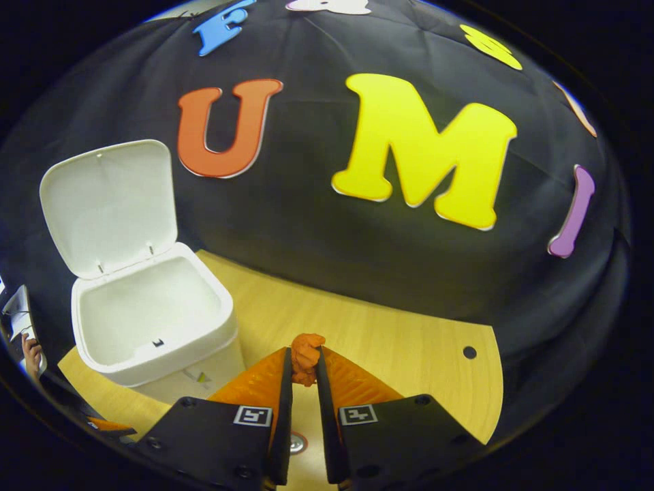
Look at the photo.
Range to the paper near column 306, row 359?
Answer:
approximately 4 in
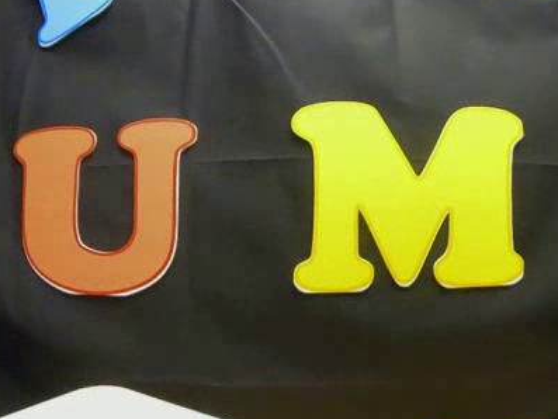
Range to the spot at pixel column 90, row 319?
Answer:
approximately 24 in
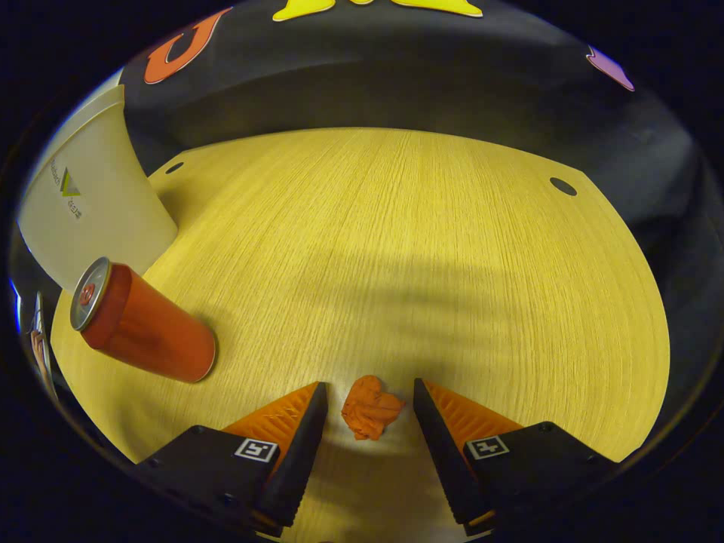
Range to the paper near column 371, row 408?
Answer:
approximately 5 in
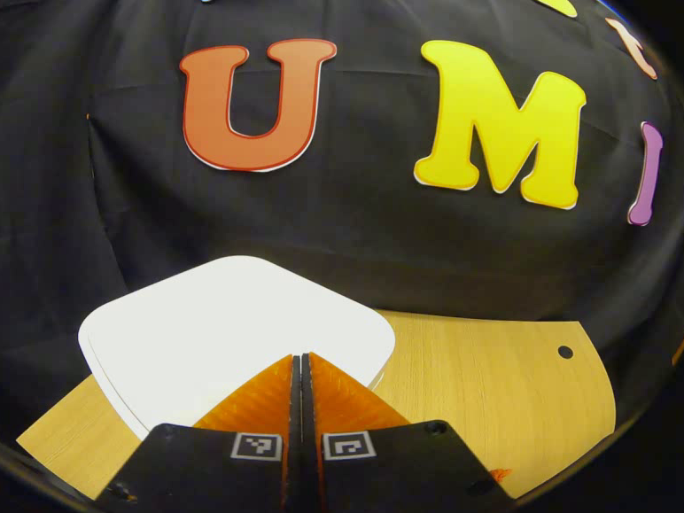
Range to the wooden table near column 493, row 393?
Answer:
approximately 16 in
